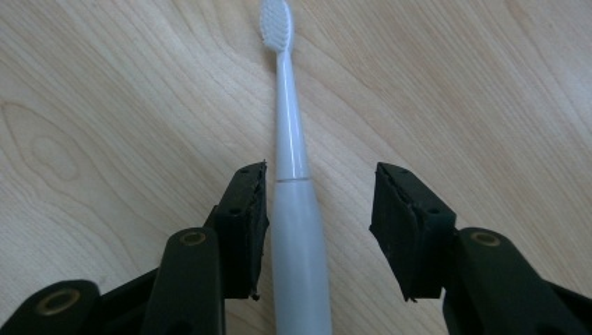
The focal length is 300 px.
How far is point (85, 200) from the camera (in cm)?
13.8
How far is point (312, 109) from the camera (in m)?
0.150
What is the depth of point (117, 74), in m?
0.140
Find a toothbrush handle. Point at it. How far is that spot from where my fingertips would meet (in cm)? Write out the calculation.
Where the fingertips would meet: pixel (319, 185), depth: about 11.2 cm
Toothbrush handle: pixel (299, 258), depth: about 12.7 cm
Forward = object depth - fingertip depth = 12.7 - 11.2 = 1.5 cm
Right of the fingertips: about -0.7 cm
Down from the fingertips: about 3.2 cm
Distance = sqrt(forward^2 + right^2 + down^2) = sqrt(1.5^2 + (-0.7)^2 + 3.2^2) = 3.6 cm
